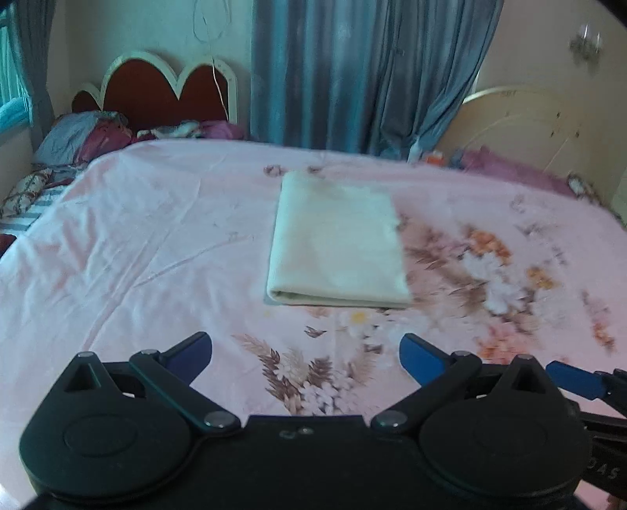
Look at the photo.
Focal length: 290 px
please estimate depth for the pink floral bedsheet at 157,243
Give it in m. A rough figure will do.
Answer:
0.40 m
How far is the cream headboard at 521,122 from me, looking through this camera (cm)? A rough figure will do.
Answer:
137 cm
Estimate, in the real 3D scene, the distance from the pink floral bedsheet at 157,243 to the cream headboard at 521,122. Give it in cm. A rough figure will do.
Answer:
213 cm
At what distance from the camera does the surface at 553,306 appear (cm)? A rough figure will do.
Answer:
38 cm
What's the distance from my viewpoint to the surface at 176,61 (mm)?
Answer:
1310 mm
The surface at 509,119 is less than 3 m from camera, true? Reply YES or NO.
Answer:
YES
